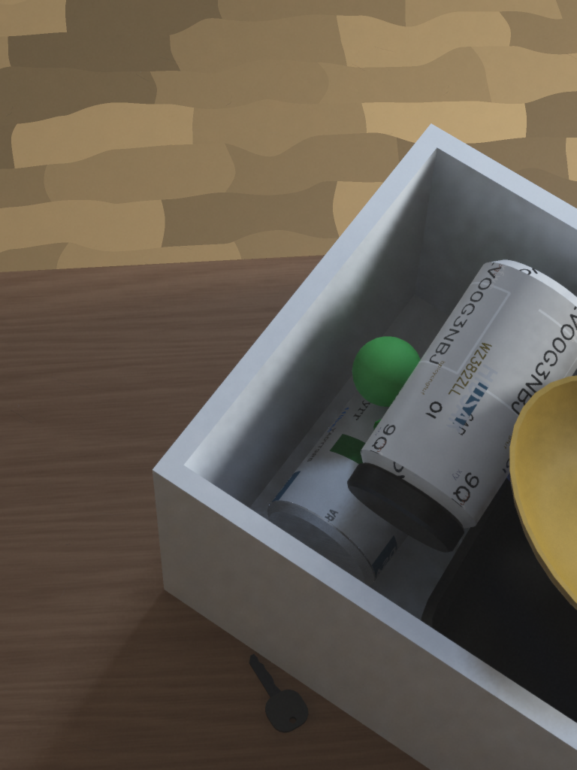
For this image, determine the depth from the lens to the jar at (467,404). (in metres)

approx. 1.061 m

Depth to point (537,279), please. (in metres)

approx. 1.074 m

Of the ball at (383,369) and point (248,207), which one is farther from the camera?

point (248,207)

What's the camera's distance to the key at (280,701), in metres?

approx. 1.157 m

